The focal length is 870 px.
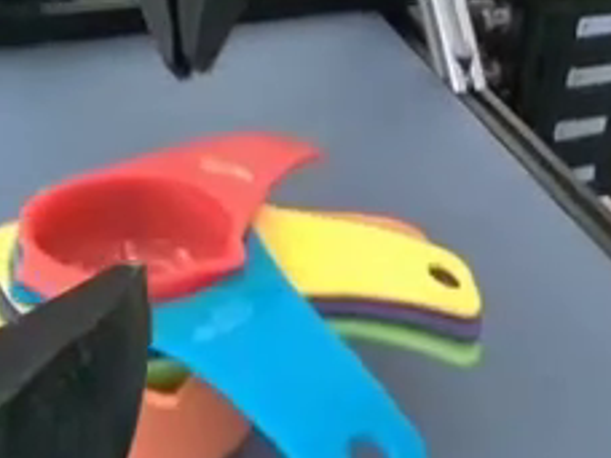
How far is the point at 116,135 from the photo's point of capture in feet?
1.332

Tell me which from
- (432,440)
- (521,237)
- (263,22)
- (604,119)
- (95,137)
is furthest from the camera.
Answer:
(604,119)

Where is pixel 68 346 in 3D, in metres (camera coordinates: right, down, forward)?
(-0.022, 0.011, 0.083)

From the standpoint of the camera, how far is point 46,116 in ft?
1.366

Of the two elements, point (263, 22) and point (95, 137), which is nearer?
point (95, 137)

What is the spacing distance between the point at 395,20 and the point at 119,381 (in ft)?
1.482

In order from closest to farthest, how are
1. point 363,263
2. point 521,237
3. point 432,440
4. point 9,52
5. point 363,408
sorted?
point 363,408 < point 363,263 < point 432,440 < point 521,237 < point 9,52

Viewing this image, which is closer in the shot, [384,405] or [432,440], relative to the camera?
[384,405]

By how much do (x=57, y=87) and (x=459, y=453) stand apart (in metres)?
0.279

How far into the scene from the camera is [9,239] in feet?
0.805

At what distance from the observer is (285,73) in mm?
461

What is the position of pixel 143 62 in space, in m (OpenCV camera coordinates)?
(-0.087, -0.089, 0.462)

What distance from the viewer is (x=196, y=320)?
0.217 meters

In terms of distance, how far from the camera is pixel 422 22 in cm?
50.0

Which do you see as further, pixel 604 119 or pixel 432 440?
pixel 604 119

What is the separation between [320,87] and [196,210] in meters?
0.213

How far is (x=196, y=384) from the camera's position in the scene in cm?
22.2

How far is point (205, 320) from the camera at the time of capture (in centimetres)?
21.7

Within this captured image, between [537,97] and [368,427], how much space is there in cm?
44.8

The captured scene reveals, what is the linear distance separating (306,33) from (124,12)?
0.342ft

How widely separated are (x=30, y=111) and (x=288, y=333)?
25.4 cm

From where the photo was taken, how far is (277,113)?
428 millimetres

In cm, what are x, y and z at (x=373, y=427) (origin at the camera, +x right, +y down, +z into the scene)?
(1.6, 4.5, 20.2)
